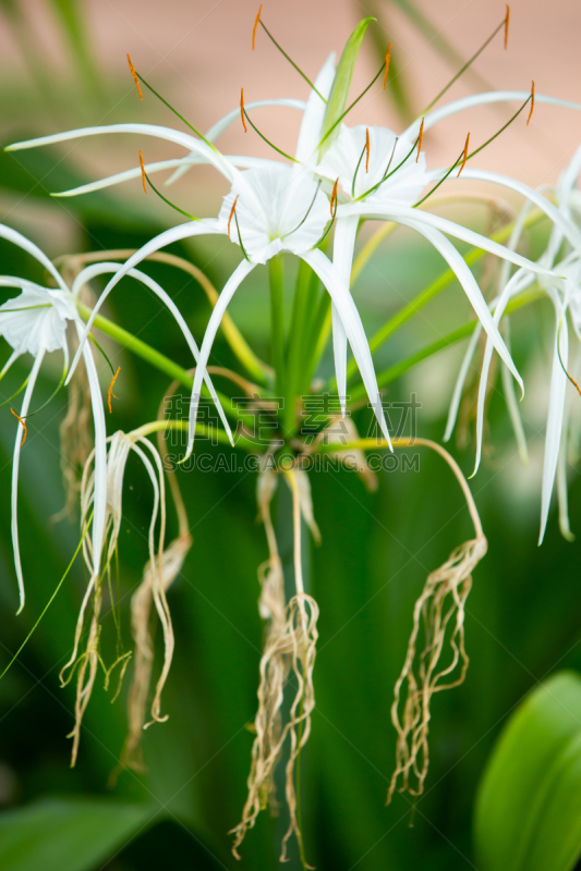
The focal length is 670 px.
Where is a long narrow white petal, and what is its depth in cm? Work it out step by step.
Pixel: (16, 477)
Edge pixels: (16, 612), (40, 351)
Size in pixels = sqrt((40 - 16)^2 + (612 - 351)^2) = 262 px
Physical size ≈ 10.8 cm
Distance = focal length * physical size / size in pixels = 670 * 10.8 / 262 = 27.6 cm
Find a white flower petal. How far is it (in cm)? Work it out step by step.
Pixel: (351, 329)
Edge pixels: (318, 250), (390, 446)
Size in pixels = sqrt((390 - 318)^2 + (446 - 250)^2) = 209 px
Physical size ≈ 7.7 cm
Distance = focal length * physical size / size in pixels = 670 * 7.7 / 209 = 24.7 cm
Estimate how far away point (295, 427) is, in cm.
34.6
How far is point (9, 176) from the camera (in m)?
0.425
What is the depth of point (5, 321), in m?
0.289
